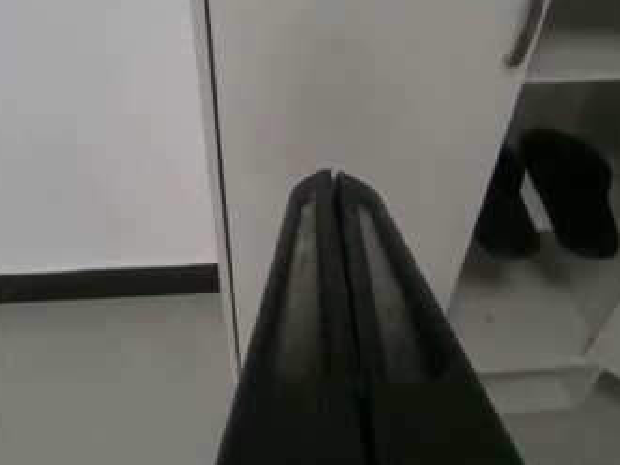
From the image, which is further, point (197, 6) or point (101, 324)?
point (101, 324)

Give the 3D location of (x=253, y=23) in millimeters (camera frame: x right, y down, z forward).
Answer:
(-37, -135, 390)

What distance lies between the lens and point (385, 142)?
1.589ft

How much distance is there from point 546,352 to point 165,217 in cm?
55.2

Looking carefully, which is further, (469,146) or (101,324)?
(101,324)

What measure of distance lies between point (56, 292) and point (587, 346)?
773 mm

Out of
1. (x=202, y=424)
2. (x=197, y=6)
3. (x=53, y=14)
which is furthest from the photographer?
(x=202, y=424)

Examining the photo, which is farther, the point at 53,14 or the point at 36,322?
the point at 36,322

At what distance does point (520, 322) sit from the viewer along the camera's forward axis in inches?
33.59

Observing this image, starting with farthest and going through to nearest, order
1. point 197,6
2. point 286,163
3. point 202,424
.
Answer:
point 202,424, point 286,163, point 197,6

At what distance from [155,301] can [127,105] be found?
1.191 ft

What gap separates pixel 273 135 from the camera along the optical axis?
46.1 centimetres

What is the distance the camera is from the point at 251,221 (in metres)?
0.524

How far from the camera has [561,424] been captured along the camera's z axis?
0.895 meters

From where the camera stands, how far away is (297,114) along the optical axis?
1.476ft

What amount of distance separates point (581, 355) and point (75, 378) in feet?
2.305

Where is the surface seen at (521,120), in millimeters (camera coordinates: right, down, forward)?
(275, -146, 808)

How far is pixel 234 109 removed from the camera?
43.7 cm

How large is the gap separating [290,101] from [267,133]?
3.2cm

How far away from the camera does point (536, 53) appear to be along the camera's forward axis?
54.7 cm

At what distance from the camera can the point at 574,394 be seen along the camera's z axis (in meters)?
0.879

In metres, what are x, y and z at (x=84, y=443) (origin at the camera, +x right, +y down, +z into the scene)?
(-0.309, 0.289, 0.832)

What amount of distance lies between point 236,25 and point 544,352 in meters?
0.633
